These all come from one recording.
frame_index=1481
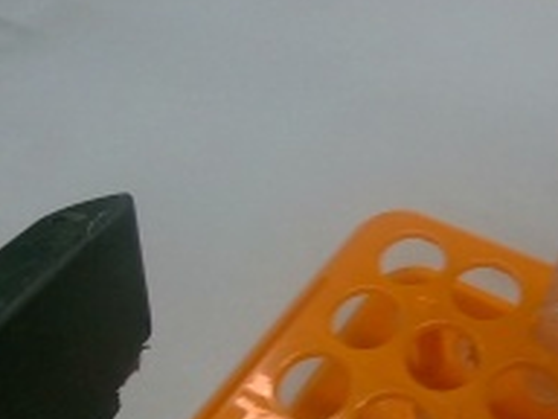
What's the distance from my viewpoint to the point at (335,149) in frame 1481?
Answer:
roughly 28.4 cm
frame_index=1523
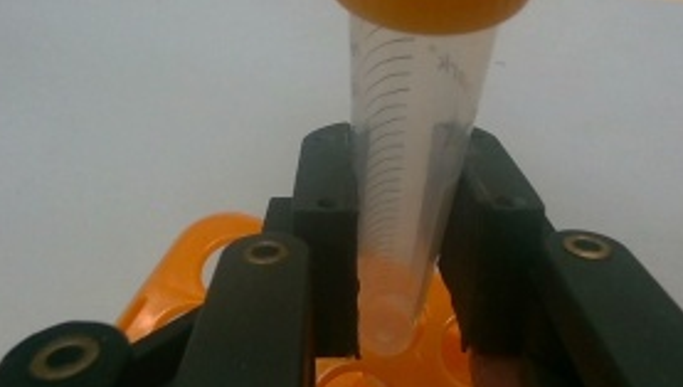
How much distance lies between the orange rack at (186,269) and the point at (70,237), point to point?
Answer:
roughly 10.0 cm
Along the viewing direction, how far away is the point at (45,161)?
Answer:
roughly 25.1 cm
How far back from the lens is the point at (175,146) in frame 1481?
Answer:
roughly 31.0 cm
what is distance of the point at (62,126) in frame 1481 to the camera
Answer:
roughly 34.3 cm
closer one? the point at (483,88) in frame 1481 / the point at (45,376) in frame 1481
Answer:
the point at (45,376) in frame 1481
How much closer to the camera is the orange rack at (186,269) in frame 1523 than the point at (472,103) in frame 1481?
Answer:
13.7 cm
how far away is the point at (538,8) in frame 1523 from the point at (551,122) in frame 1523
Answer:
roughly 8.9 cm
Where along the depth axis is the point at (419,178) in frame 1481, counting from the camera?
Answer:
roughly 26.0 cm
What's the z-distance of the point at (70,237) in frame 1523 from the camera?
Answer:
roughly 22.2 cm
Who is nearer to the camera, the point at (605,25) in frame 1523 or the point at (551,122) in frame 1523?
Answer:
the point at (551,122) in frame 1523
